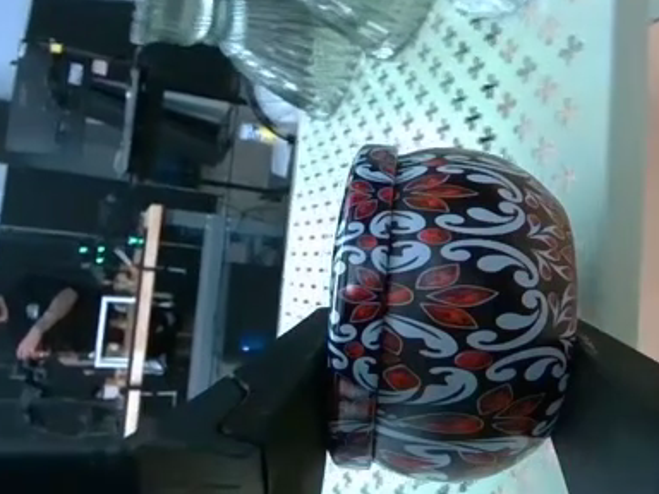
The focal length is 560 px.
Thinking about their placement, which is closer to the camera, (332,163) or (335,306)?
(335,306)

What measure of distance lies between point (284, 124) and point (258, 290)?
90.6cm

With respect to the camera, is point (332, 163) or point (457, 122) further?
point (332, 163)

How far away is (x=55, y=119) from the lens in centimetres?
311.2

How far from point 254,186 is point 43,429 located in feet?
6.126

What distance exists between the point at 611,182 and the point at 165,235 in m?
3.371

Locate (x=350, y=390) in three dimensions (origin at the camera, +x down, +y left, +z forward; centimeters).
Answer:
(2.1, -0.3, 8.4)

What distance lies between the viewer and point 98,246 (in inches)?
135.05

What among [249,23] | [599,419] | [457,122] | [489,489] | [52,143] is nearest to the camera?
[599,419]

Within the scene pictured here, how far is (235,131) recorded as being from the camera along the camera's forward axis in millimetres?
3854

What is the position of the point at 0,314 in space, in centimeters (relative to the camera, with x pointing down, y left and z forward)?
(37.2, 179.9, 324.0)

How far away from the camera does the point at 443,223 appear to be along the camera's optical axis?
8.5 centimetres

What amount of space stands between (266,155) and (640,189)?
3802mm

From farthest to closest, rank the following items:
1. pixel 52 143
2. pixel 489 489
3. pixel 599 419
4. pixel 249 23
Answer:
pixel 52 143 > pixel 249 23 > pixel 489 489 > pixel 599 419

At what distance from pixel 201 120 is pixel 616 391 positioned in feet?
12.936

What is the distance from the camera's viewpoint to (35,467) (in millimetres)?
37

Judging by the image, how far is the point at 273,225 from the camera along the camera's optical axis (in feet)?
11.063

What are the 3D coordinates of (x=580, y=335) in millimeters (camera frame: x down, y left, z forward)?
(15, -41, 88)

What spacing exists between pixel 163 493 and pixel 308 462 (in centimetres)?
4.3

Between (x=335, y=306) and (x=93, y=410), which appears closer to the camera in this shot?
(x=335, y=306)

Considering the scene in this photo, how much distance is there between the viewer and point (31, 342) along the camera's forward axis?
3.246 m

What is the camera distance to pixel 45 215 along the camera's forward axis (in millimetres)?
3363

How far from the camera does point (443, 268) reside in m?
0.083
